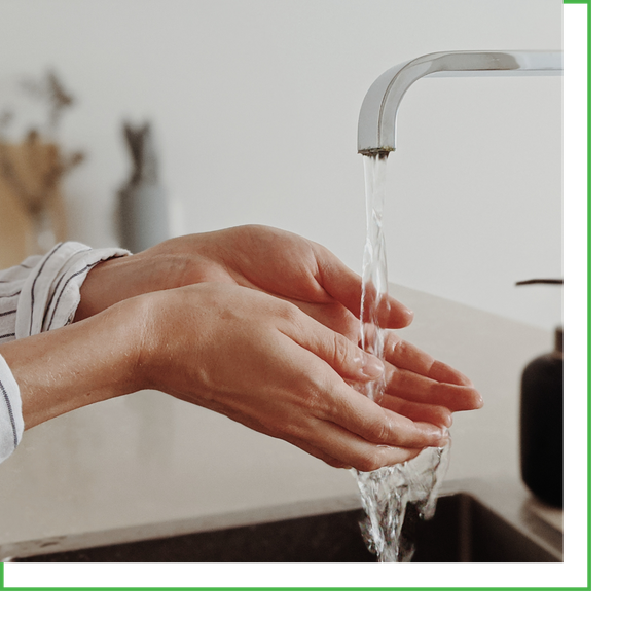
[request] Tell me how long the dark soap dispenser bottle located at 544,419 is, end to end. (Unit: centimeters) Leave out the unit.
[reply] 16.6
[request] Depth to the curved faucet arm located at 438,66, please. (Unit: centimeters) Leave out the unit.
[reply] 50.4
[request] Estimate depth: the dark soap dispenser bottle located at 544,419. (Unit: centimeters) Leave out the unit.
[reply] 67.1
